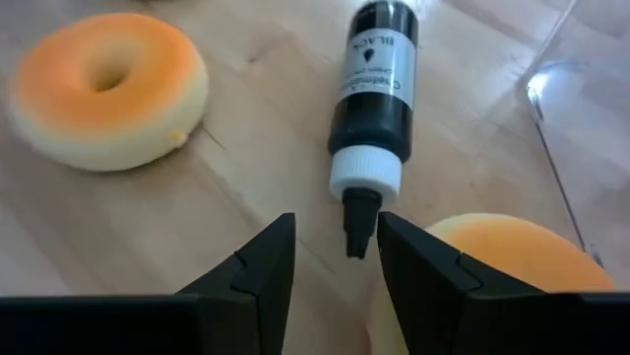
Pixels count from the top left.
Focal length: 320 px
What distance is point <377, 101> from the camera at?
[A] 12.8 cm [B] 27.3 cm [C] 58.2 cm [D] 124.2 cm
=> [A] 12.8 cm
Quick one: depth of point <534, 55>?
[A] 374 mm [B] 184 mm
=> [B] 184 mm
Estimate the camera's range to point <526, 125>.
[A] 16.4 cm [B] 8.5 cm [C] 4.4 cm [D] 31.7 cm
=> [A] 16.4 cm
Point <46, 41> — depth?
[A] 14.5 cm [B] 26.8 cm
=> [A] 14.5 cm
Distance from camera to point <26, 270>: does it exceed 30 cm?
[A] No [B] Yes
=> [A] No
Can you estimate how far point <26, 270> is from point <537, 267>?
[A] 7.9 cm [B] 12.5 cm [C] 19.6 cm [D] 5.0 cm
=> [C] 19.6 cm
